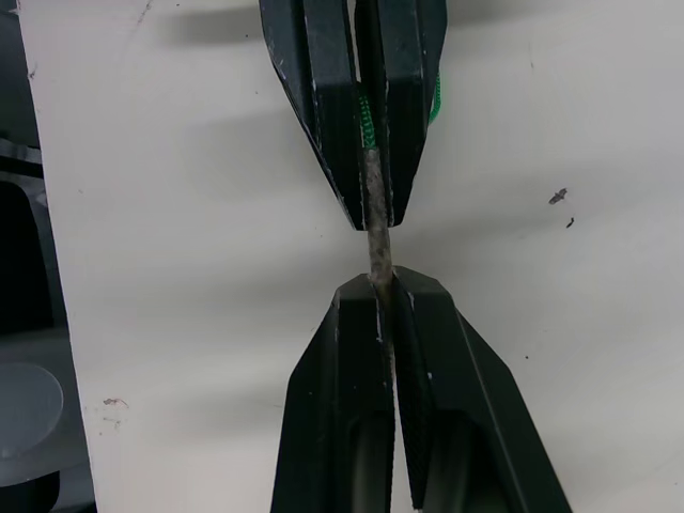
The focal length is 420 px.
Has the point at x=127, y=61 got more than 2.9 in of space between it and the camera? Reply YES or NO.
YES

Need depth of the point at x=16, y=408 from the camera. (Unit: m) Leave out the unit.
0.243

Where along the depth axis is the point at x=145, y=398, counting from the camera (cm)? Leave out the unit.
13.0

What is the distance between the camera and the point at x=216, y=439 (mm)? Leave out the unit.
128

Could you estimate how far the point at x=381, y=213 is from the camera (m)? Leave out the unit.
0.084

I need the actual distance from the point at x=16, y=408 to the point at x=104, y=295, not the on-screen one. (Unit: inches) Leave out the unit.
7.0

